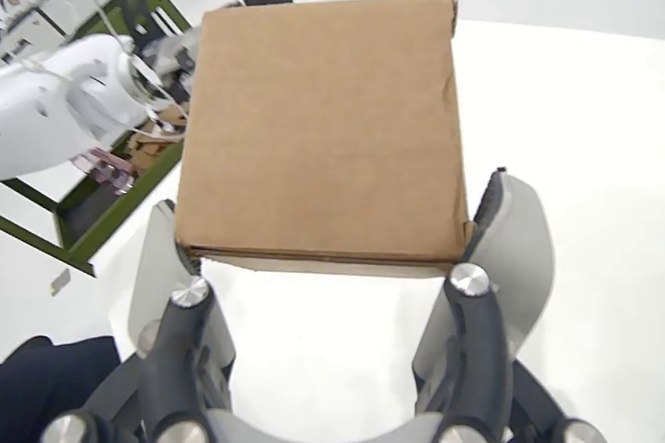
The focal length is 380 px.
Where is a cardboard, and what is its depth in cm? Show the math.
Pixel: (321, 148)
Edge pixels: (187, 135), (459, 135)
Apparent size = 459 − 187 = 272 px
Real size ≈ 7.9 cm
Distance from the camera = focal length × real size / apparent size = 380 × 7.9 / 272 = 11.0 cm
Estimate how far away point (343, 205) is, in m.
0.10
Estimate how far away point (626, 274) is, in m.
0.25
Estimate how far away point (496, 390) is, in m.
0.07
